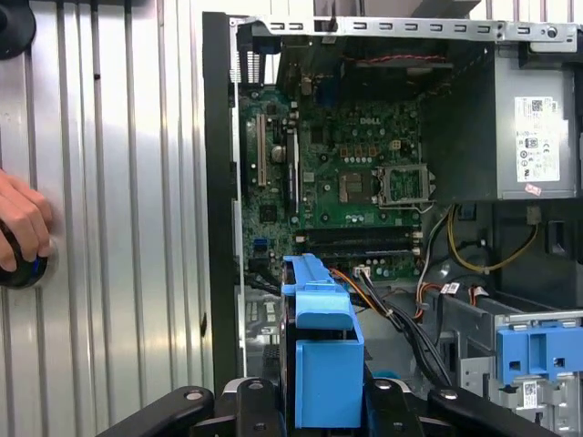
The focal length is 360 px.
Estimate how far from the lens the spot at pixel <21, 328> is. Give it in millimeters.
441 mm.
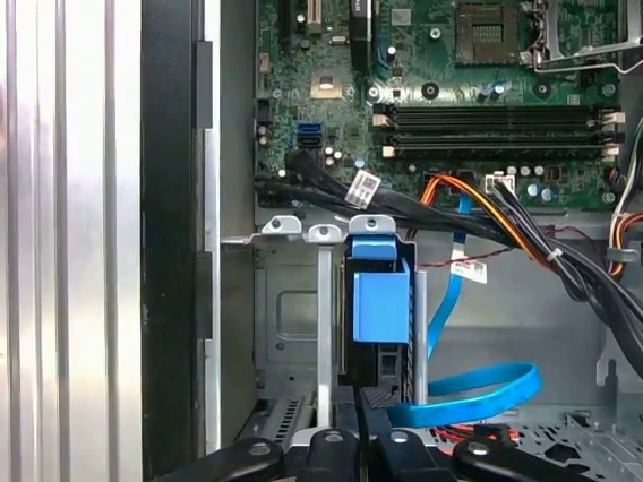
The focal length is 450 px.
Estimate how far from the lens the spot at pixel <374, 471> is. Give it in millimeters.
117 mm.
